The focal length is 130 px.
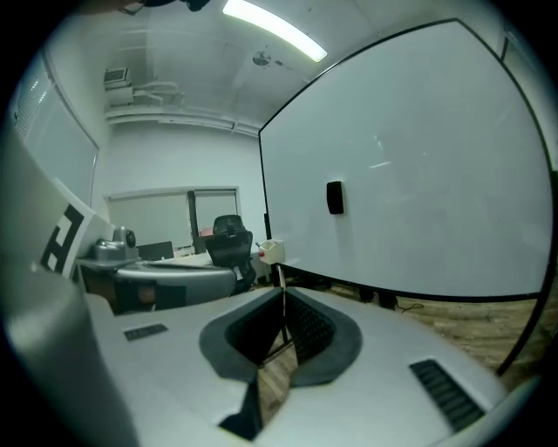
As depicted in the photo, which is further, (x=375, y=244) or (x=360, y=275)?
(x=360, y=275)

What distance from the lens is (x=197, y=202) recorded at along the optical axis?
6.300ft

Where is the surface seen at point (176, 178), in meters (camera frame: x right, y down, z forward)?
(-1.638, -0.689, 1.688)

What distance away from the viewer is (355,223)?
396mm

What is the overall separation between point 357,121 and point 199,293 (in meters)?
0.545

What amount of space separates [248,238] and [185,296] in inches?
55.33

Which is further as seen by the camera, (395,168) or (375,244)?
(375,244)

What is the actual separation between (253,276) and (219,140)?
2349mm

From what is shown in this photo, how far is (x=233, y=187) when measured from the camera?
2187 mm

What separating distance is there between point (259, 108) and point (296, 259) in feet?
9.764

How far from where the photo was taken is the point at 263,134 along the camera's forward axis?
0.736 m

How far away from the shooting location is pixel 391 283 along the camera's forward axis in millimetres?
311

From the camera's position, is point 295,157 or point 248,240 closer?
point 295,157

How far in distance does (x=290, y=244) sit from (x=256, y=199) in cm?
198.4

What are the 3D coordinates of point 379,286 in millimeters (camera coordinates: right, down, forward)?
(316, 206, 341)

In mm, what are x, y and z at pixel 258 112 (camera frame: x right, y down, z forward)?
(-475, -2302, 2256)

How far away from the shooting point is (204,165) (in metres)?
1.928

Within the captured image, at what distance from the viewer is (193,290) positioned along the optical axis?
7.7 cm

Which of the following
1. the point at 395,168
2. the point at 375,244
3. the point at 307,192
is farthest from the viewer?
the point at 307,192

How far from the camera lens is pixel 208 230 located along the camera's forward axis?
202.6cm

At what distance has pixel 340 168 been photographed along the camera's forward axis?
1.345 feet

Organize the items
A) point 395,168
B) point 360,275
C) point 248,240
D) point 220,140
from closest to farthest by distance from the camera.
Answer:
point 395,168 → point 360,275 → point 248,240 → point 220,140

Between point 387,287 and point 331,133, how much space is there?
555 mm
